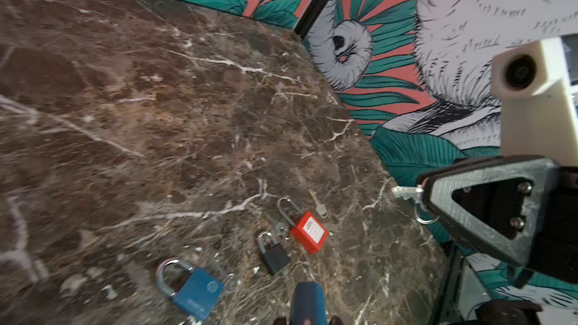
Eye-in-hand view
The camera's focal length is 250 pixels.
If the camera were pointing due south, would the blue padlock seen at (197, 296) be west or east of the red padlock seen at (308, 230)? east
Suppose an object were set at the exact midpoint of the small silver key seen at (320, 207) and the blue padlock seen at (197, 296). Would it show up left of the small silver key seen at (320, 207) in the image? yes
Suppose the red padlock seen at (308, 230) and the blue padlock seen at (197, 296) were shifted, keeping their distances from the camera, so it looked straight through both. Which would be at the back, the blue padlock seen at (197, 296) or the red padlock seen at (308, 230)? the red padlock
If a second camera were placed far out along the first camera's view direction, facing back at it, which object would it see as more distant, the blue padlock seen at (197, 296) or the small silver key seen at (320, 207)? the blue padlock
